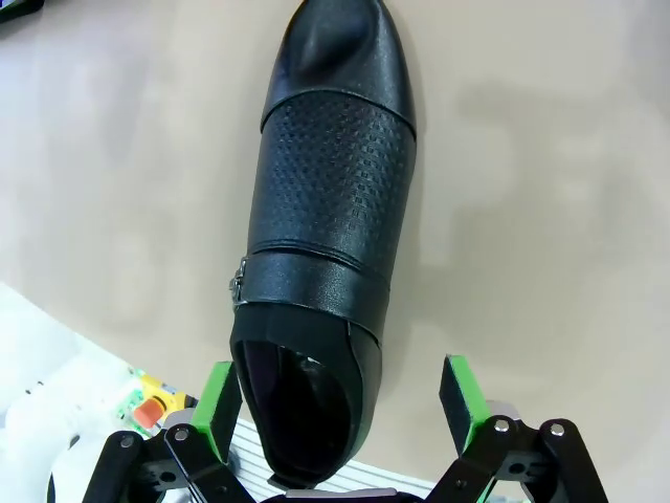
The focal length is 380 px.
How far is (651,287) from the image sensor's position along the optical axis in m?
0.17

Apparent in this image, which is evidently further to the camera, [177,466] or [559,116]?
[559,116]

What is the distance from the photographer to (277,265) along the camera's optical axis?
15.6cm

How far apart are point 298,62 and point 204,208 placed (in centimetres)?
13.2

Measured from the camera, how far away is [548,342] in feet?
0.69

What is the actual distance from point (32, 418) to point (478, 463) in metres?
0.63

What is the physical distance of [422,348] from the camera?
23.9cm

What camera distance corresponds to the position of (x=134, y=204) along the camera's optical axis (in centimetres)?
28.3

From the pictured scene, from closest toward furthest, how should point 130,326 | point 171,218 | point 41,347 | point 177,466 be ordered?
point 177,466 < point 171,218 < point 130,326 < point 41,347

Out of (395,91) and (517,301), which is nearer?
(395,91)

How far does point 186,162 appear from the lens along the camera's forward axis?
0.828ft

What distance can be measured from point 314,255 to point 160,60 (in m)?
0.20

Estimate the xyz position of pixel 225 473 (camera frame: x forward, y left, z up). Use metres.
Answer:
(0.080, 0.027, -0.052)

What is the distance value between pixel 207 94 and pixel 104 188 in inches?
5.57

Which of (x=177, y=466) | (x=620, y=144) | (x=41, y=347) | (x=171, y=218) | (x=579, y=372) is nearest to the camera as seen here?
(x=177, y=466)

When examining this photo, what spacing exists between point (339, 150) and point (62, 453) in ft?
2.07

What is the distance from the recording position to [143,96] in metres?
0.25

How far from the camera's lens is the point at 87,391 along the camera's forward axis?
518 mm

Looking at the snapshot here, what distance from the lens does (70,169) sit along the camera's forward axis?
0.30 m

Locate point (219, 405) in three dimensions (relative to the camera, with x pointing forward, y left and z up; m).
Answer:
(0.113, 0.037, -0.047)

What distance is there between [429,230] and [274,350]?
0.362 feet

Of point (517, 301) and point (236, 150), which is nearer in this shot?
point (517, 301)

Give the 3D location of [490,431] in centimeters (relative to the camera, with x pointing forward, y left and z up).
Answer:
(9.0, -4.2, -4.7)
